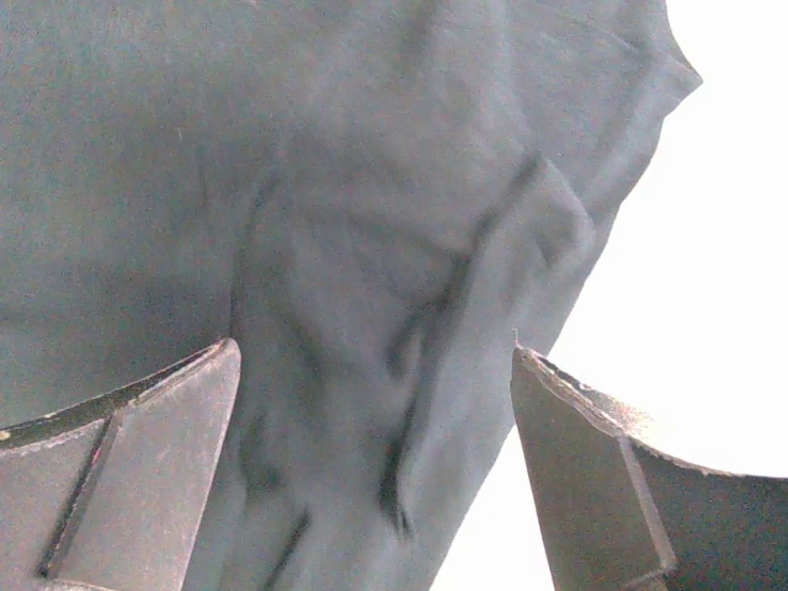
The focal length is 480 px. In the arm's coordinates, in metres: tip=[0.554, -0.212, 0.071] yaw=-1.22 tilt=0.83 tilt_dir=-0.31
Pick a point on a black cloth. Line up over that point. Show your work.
Black cloth: pixel (362, 190)
Where the gripper would land: (307, 316)
Error right in the picture ≈ 0.024 m
Error up in the picture ≈ 0.048 m
Picture right, in the arm's axes = (cos(yaw), sin(yaw)) = (cos(-1.22), sin(-1.22)) = (0.344, -0.939)
Picture up, in the arm's axes = (-sin(yaw), cos(yaw)) = (0.939, 0.344)
Move = error right × picture right + error up × picture up = 0.024 × (0.344, -0.939) + 0.048 × (0.939, 0.344) = (0.053, -0.006) m
New position = tip + move = (0.554, -0.212) + (0.053, -0.006) = (0.607, -0.218) m
Length of the move = √(0.053² + (-0.006)²) = 0.053 m
Already lined up (within 0.02 m)? 0.053 ≥ 0.02, so no
